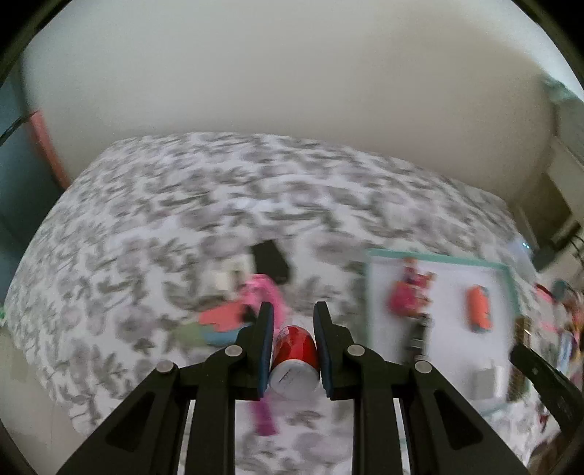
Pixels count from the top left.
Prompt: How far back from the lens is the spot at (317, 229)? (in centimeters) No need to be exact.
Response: Roughly 32 cm from the viewpoint.

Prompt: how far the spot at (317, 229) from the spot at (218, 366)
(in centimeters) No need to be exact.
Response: About 27 cm.

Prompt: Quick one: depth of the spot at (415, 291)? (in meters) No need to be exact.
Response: Somewhere near 0.23 m.

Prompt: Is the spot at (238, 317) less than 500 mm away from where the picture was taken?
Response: yes

